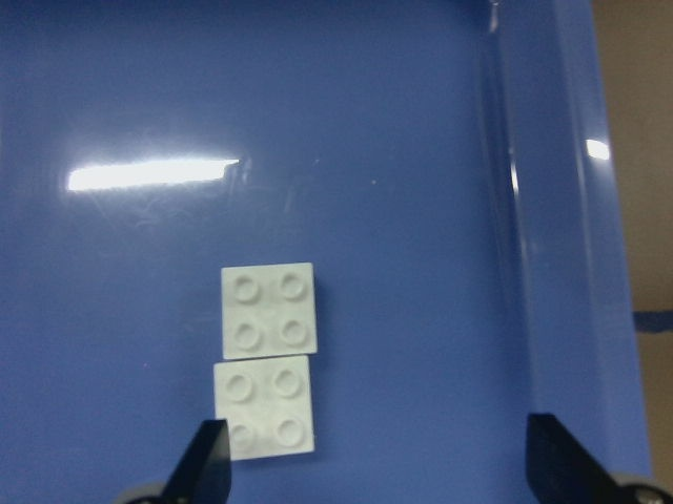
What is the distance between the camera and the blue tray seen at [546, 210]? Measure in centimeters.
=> 19.1 centimeters.
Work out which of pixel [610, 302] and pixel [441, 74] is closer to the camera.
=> Pixel [610, 302].
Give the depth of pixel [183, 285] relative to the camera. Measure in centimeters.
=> 18.7 centimeters.
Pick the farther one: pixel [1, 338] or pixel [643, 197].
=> Pixel [643, 197].
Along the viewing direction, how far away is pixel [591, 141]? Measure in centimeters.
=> 18.0 centimeters.
